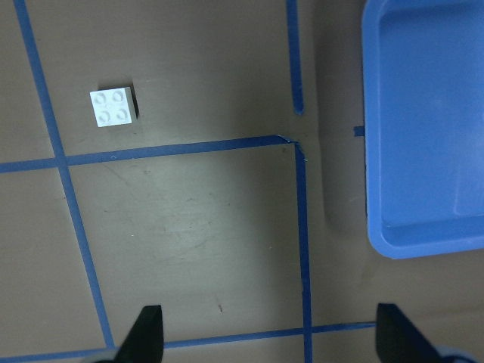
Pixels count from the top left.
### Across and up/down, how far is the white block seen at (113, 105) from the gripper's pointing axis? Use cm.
left: 13.3, up: 10.9

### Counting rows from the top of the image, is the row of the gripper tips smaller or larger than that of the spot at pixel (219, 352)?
smaller

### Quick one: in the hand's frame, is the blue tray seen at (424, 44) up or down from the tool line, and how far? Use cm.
up: 16.7

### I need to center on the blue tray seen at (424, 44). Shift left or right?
right

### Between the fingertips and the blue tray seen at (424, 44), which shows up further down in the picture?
the fingertips

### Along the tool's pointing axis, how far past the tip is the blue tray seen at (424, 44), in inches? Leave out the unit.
7.5

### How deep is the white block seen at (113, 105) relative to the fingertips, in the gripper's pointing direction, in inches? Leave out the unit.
6.8

